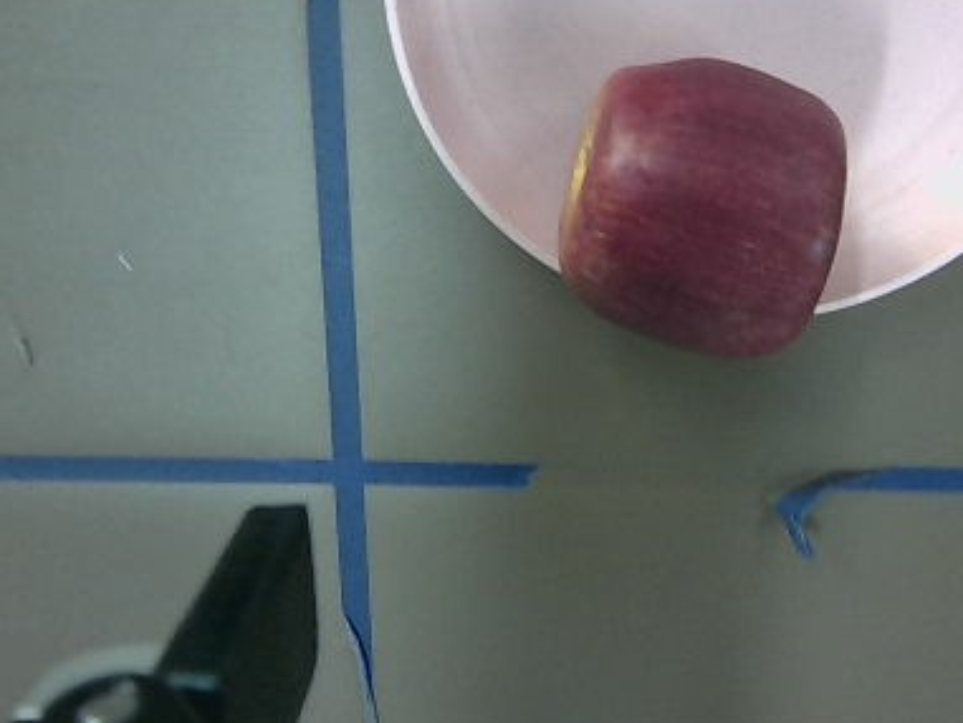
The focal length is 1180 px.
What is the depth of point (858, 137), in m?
0.34
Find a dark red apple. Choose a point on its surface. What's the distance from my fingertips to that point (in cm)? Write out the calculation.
Where the fingertips would meet: at (664, 533), depth: about 15.9 cm
Dark red apple: at (706, 185), depth: about 27.7 cm
Ahead = object depth - fingertip depth = 27.7 - 15.9 = 11.8 cm
Right of the fingertips: about 1.8 cm
Down from the fingertips: about -5.3 cm
Distance = sqrt(ahead^2 + right^2 + down^2) = sqrt(11.8^2 + 1.8^2 + (-5.3)^2) = 13.1 cm
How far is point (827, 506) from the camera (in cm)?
39.7
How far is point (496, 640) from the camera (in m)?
0.42
